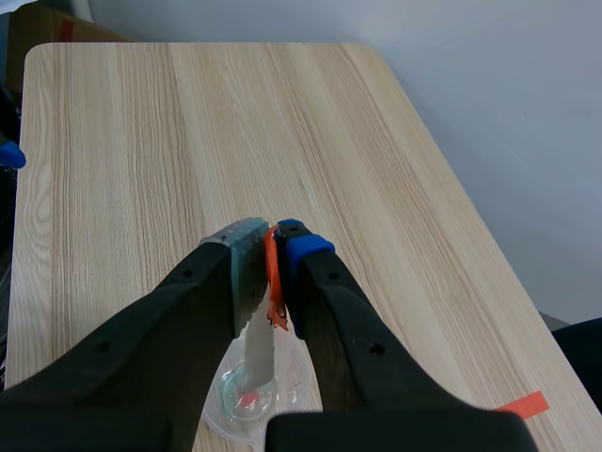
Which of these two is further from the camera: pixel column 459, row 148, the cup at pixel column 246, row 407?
Pixel column 459, row 148.

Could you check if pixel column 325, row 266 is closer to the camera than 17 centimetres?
Yes.

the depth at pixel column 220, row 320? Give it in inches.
Roughly 3.9 inches.

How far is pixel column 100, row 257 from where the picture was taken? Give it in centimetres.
Roughly 41.5 centimetres.

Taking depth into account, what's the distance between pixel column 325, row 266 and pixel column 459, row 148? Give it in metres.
Roughly 0.865 metres.

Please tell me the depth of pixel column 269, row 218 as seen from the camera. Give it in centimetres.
Roughly 48.5 centimetres.

